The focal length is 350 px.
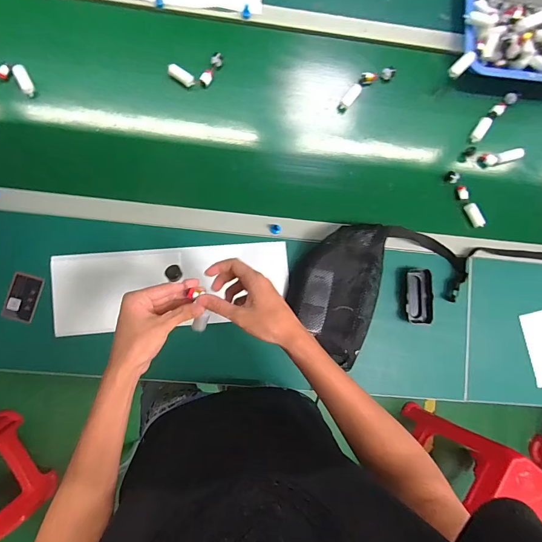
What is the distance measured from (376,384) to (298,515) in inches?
19.75

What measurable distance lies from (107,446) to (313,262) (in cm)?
45.1

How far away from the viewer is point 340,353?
645mm

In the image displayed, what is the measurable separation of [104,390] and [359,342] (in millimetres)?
447

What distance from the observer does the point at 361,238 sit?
0.65 metres

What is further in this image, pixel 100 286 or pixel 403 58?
pixel 403 58

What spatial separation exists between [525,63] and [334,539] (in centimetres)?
95.8

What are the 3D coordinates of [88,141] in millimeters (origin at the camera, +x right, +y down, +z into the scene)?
(-369, -260, 672)

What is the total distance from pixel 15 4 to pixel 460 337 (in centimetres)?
111.0

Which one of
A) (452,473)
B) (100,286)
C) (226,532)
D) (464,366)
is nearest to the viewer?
(226,532)

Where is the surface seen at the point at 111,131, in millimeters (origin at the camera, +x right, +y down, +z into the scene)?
(-324, -281, 678)

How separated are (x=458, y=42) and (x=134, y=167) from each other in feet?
2.43

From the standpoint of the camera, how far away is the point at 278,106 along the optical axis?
0.74 m

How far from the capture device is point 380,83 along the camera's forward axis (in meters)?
0.77

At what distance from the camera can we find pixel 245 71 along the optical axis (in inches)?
28.59

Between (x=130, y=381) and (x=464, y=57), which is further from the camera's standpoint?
(x=464, y=57)

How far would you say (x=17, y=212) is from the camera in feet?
2.15

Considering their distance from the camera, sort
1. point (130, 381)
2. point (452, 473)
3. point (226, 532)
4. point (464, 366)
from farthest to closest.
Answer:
point (452, 473), point (464, 366), point (130, 381), point (226, 532)

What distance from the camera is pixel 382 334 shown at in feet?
2.50

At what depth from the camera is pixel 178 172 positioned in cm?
76.5

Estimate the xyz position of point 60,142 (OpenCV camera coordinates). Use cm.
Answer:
(-41.7, -25.3, 65.4)

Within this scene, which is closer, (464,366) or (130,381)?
(130,381)

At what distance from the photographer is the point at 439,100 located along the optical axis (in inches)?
31.83
